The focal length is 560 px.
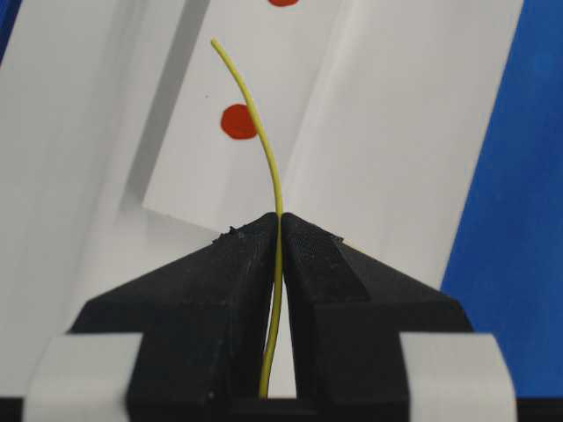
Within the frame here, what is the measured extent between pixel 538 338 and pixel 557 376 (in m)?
0.021

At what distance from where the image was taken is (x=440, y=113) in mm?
271

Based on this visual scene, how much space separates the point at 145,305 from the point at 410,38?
230 millimetres

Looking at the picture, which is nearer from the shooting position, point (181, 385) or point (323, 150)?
point (181, 385)

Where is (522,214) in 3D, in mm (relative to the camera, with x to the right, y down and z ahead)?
(125, 3, 278)

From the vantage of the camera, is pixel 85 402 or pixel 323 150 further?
pixel 323 150

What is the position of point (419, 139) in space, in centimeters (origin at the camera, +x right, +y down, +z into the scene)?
(7.1, -3.3, 27.0)

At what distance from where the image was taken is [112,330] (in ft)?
0.237

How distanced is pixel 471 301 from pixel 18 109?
0.231 meters

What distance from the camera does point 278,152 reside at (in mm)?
245

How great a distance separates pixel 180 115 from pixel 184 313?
176 millimetres

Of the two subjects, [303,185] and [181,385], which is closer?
[181,385]

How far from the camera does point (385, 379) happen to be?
0.212 feet

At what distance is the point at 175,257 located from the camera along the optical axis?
0.257m

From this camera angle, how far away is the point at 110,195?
25.4 cm

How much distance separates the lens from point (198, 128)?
241 millimetres

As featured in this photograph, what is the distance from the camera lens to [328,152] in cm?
26.5

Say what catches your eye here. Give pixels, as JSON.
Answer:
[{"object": "thin yellow solder wire", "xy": [257, 123]}]
